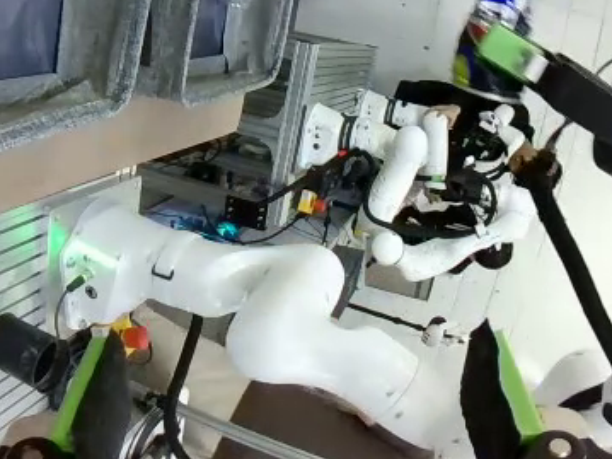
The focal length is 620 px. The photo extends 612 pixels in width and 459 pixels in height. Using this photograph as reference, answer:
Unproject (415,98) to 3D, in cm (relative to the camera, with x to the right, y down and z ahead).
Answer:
(50.3, -59.3, 275.2)

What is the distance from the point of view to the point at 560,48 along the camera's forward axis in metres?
2.98

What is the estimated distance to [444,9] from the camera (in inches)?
123.36

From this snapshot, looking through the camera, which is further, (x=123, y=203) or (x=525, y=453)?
(x=123, y=203)

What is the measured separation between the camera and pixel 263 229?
6.771 ft

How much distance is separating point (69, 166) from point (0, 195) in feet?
0.34

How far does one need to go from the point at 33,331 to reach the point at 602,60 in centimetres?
306.3

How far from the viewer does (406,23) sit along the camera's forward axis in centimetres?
321.8

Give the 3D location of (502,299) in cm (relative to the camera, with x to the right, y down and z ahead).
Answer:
(112.8, 41.0, 343.0)

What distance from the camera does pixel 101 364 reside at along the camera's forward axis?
5.05 inches

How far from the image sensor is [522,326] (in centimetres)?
343.6

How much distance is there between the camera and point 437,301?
3.54m

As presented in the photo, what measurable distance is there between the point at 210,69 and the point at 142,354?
535mm

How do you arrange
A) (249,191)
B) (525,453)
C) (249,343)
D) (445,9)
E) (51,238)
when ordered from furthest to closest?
(445,9) → (249,191) → (51,238) → (249,343) → (525,453)

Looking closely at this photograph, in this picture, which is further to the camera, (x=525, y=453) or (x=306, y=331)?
(x=306, y=331)

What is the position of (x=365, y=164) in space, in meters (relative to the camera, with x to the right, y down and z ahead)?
(0.194, -0.208, 1.987)

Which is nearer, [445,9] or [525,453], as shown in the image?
[525,453]

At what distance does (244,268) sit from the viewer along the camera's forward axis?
862 mm

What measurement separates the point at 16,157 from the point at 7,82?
8.0 centimetres

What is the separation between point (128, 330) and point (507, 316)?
2862 millimetres

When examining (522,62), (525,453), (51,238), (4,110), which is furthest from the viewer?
(51,238)

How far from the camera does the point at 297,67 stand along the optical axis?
1.91m

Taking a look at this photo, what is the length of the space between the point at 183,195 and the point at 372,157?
2.187 feet
